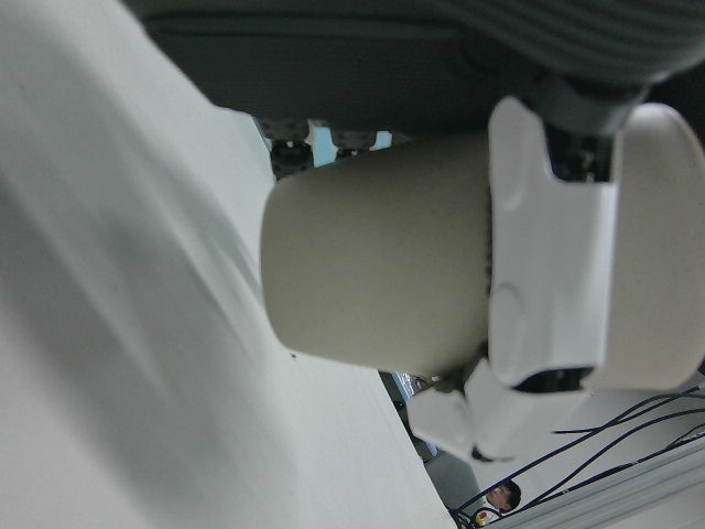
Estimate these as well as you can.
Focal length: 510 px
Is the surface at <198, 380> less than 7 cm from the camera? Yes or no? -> no
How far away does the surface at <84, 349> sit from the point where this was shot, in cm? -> Estimated at 11.1 cm.
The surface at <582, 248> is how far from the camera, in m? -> 0.075 m or so.
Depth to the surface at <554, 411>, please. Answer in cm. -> It's 8.7 cm away.
